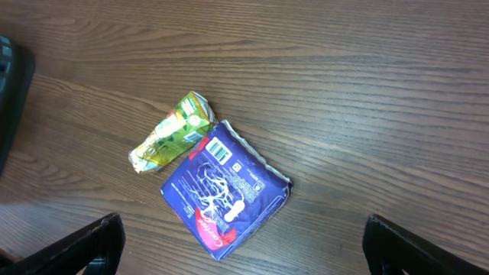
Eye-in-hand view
(1) Is the purple packet near (225,190) to the left of the tool center point of the end effector?
Solution: yes
(2) Please indicate whether the barcode near (216,148) is to the left or right of the robot's gripper in the image.
Solution: left
(3) To get the purple packet near (225,190) onto the barcode near (216,148), is the required image direction down or up?
Solution: up
(4) Moving forward 20 centimetres, would the gripper's fingertips stop short of the purple packet near (225,190)?
Solution: no
